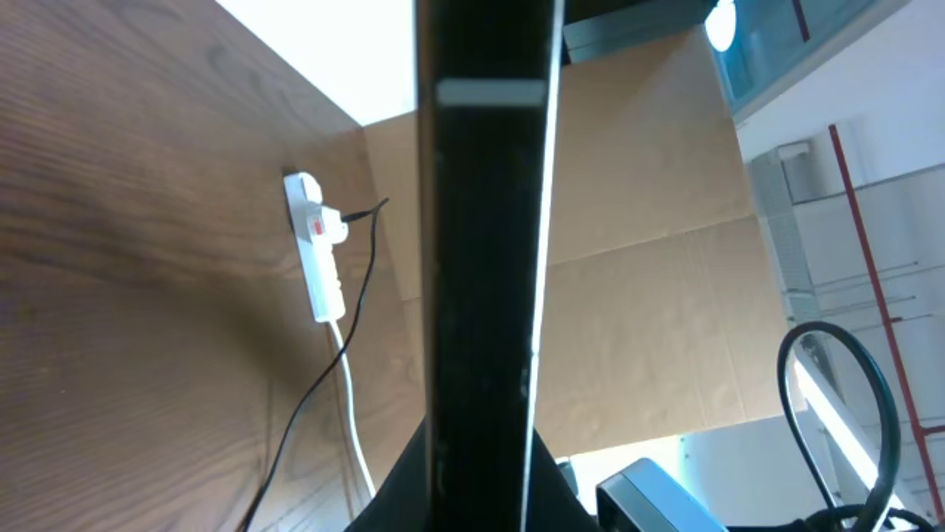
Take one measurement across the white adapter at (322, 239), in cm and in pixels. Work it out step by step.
True size: about 20.3 cm
Edge pixels: (307, 173), (341, 316)
Size in the image = sqrt((341 - 307)^2 + (316 - 173)^2) = 147 px
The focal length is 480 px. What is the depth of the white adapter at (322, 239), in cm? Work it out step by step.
Distance from the camera = focal length * true size / size in the image = 480 * 20.3 / 147 = 66.3 cm
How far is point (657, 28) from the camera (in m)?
0.983
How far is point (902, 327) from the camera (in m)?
2.457
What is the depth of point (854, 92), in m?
2.209
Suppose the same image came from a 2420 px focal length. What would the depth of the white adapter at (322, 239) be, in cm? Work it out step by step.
Distance from the camera = focal length * true size / size in the image = 2420 * 20.3 / 147 = 334.2 cm
